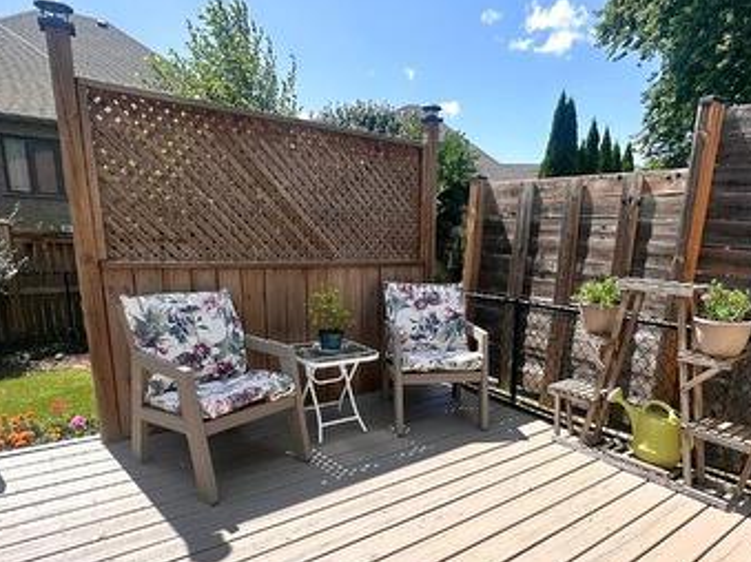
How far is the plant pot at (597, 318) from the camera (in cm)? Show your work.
Edges: (580, 315), (620, 315)
Physical size ≈ 25.4 cm
Size in pixels = 620 − 580 = 40 px
Focal length ≈ 510 px
Distance from the camera = focal length × physical size / size in pixels = 510 × 25.4 / 40 = 323.9 cm
